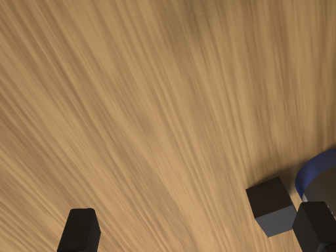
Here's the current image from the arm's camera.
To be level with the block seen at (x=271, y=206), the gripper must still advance 0.051 m.
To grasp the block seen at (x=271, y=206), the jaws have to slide right.
